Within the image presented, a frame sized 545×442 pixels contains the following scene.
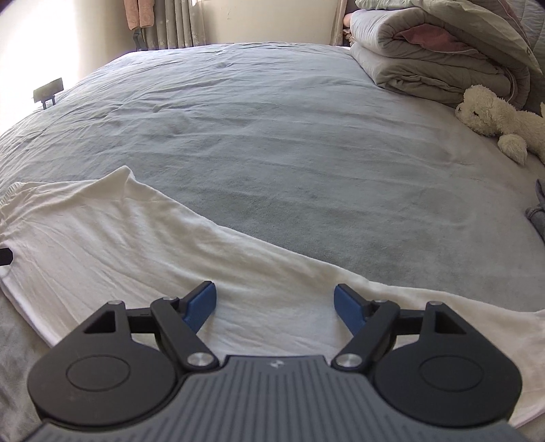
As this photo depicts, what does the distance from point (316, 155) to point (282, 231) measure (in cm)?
13.0

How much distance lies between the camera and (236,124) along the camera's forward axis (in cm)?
35.0

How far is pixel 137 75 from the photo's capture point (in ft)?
2.374

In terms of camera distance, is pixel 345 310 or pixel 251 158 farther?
pixel 251 158

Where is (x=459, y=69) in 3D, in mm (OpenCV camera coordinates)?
(481, -407, 430)

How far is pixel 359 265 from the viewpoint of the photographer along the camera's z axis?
182 millimetres

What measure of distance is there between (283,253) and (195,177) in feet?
0.458

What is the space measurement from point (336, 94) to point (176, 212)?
41.2 centimetres

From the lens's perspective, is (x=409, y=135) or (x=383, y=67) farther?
(x=383, y=67)

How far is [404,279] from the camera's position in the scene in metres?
0.172

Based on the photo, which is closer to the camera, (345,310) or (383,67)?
(345,310)

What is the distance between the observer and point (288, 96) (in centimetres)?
43.3

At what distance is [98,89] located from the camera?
2.241 feet

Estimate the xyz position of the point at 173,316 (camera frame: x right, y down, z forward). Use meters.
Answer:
(-0.035, 0.031, 0.078)

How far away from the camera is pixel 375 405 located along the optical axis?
0.040 meters

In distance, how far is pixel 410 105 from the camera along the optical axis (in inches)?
17.31

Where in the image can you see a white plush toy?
[493, 119]

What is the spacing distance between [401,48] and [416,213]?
1.677 ft
